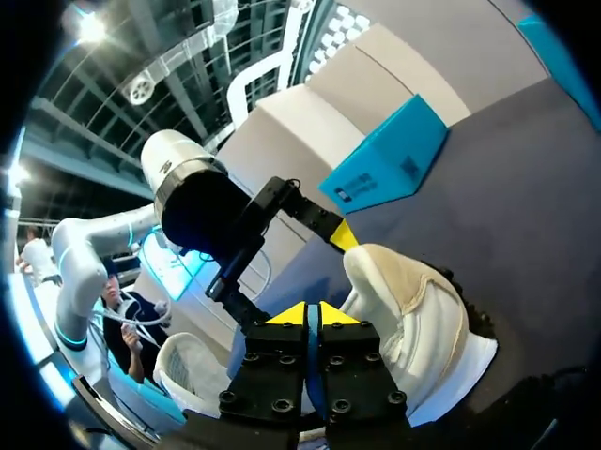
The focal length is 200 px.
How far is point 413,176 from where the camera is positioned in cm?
36.4

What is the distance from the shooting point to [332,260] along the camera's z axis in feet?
1.57

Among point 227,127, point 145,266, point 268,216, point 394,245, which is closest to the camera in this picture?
point 268,216

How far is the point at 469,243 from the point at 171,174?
0.938 feet

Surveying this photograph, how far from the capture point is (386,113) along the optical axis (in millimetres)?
1801

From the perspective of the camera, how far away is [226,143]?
1.71 metres

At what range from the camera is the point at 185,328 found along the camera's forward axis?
64.68 inches

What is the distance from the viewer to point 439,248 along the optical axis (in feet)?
0.68

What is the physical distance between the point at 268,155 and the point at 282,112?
43.2 cm

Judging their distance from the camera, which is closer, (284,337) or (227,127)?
(284,337)

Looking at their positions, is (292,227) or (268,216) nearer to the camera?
(268,216)

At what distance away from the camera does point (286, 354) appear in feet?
0.22

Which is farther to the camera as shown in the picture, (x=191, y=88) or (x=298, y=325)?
(x=191, y=88)

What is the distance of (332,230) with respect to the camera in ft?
0.50

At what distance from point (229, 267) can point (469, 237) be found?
255 millimetres

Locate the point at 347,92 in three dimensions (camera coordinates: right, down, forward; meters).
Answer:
(0.381, -1.538, 1.780)

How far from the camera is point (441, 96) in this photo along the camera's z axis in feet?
4.88

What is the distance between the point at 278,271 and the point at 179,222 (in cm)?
193.7

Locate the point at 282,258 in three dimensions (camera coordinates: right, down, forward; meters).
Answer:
(-0.318, 0.280, 1.982)

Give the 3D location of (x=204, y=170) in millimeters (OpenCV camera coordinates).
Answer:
(-77, -43, 120)

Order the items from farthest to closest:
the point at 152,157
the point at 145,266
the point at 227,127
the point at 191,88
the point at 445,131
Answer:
the point at 227,127 → the point at 191,88 → the point at 145,266 → the point at 445,131 → the point at 152,157

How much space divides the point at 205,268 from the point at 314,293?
1.55 m

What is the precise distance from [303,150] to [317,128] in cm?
30.7
